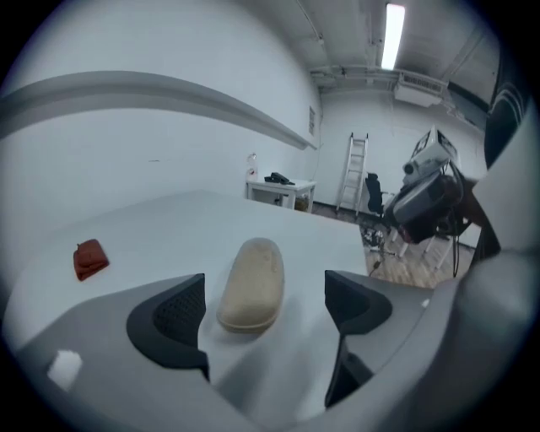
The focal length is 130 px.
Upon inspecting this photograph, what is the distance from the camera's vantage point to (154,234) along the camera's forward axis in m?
0.288

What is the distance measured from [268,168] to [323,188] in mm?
1828

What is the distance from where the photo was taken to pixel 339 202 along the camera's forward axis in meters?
2.651

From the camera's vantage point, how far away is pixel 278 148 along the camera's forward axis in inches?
62.99

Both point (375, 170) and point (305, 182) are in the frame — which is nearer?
point (305, 182)

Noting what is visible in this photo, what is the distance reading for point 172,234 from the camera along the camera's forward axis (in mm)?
303

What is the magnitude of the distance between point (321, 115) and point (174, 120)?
3.088 meters

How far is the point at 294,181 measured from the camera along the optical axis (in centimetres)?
141.5

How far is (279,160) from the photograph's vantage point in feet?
5.571

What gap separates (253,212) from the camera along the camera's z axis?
48.4 cm

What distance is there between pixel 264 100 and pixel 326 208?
2413 millimetres

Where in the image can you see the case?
[251, 283]

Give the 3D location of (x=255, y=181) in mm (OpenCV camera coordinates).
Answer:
(-152, -347, 1242)

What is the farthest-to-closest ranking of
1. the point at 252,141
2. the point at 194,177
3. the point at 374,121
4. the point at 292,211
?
the point at 374,121 > the point at 252,141 > the point at 194,177 > the point at 292,211

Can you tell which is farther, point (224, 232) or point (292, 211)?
point (292, 211)

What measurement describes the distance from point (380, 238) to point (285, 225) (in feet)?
5.699

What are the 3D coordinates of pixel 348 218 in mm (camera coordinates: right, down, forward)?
(1569, 35, 2343)

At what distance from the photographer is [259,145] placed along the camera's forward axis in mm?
1297
